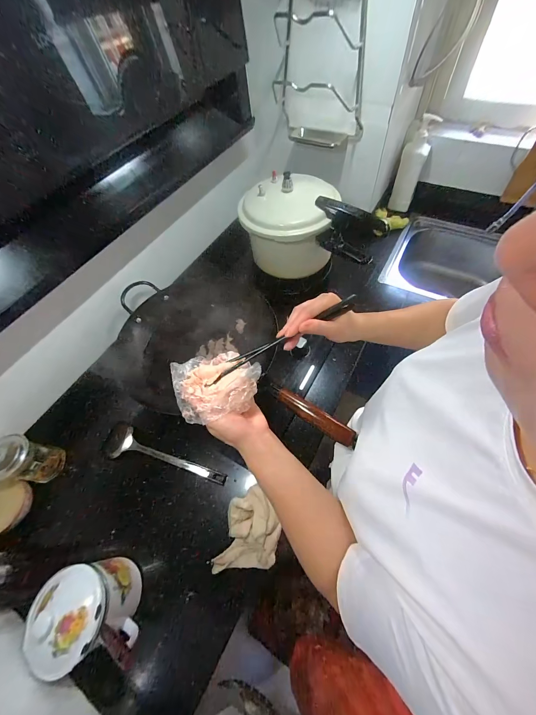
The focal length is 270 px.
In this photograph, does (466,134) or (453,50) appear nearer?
(453,50)

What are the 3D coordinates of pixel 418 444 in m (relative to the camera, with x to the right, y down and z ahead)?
(0.141, 0.081, 0.249)

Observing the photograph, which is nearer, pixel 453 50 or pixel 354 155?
pixel 453 50

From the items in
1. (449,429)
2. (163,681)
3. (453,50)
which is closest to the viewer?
(449,429)

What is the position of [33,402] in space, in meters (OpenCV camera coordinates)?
(-0.518, 0.101, 0.618)

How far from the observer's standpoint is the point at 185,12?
0.42 metres

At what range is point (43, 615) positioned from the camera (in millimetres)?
394

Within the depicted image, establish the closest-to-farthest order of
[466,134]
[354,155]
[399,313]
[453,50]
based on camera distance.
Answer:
[399,313] < [453,50] < [466,134] < [354,155]

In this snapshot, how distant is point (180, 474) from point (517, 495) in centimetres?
60.8

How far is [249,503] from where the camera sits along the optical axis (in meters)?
0.56

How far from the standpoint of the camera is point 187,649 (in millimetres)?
502

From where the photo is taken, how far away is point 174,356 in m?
0.68

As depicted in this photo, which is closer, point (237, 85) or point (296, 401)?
point (296, 401)

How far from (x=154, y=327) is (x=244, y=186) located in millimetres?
742

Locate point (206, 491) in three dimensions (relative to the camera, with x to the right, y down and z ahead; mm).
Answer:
(-133, 296, 606)

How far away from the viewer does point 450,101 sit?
79.7cm

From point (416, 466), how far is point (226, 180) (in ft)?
3.75

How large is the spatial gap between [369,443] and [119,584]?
48.9cm

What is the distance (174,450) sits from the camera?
642mm

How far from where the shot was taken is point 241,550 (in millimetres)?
523

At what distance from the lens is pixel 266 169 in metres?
0.99

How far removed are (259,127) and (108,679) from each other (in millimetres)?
1271

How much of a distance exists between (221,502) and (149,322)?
443mm
